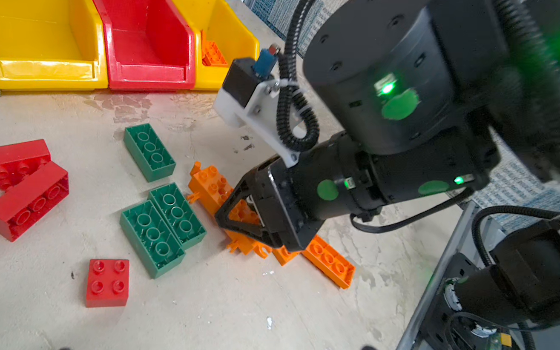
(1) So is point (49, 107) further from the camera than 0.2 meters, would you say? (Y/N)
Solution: Y
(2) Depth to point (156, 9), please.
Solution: 0.432 meters
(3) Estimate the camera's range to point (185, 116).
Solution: 0.399 meters
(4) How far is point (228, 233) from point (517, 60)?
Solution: 0.239 meters
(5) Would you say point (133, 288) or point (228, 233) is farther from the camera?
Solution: point (228, 233)
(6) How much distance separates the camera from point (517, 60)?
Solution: 0.155 meters
